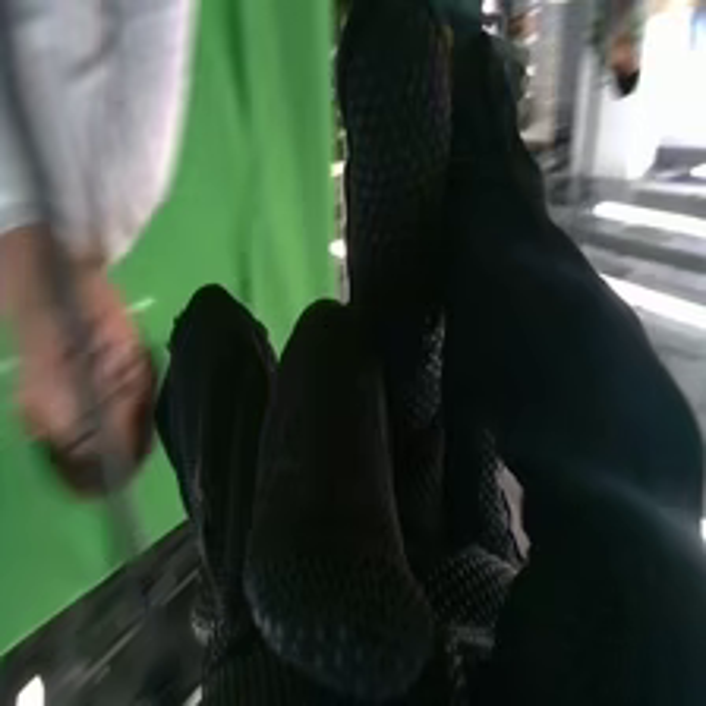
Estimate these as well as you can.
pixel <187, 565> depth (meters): 1.91
